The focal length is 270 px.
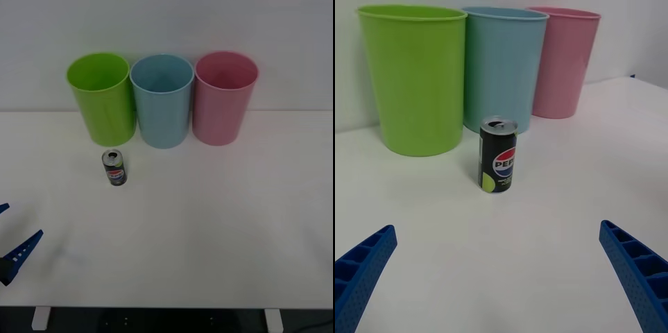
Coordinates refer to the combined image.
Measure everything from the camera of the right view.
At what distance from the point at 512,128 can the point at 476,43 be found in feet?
0.627

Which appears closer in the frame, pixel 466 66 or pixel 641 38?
pixel 466 66

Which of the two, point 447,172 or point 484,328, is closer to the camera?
point 484,328

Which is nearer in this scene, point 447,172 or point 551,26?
point 447,172

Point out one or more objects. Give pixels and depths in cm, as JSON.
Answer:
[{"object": "aluminum can", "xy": [496, 155], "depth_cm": 36.9}]

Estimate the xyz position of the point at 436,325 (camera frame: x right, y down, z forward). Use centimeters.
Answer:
(-5.8, 14.3, 24.9)

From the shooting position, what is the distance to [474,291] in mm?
279

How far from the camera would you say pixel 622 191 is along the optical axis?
42.9 cm

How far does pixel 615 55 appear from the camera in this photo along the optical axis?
885 millimetres

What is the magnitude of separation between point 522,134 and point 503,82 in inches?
4.93

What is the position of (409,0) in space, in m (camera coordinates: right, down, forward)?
(-0.164, -0.296, 0.469)

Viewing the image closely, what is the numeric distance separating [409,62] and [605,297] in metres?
0.380

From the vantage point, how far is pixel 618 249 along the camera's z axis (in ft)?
0.437

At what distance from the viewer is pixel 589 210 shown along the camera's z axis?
0.389m

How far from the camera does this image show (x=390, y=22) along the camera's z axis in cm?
34.5

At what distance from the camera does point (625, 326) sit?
26.1 cm

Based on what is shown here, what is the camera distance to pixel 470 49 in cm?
46.8

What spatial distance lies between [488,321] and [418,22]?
1.177ft
